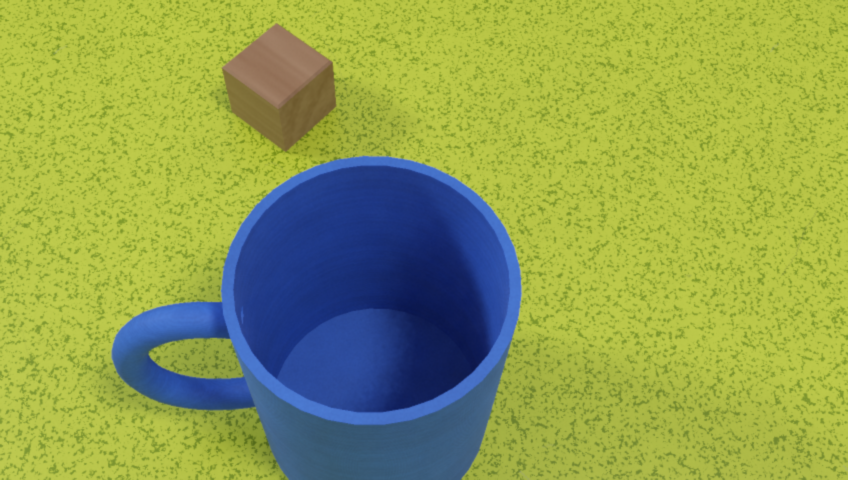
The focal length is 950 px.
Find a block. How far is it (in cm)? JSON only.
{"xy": [280, 86], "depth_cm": 35.4}
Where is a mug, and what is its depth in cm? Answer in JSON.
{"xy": [353, 323], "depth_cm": 33.6}
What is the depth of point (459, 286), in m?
0.297
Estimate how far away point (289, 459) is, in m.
0.279
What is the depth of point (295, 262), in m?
0.287
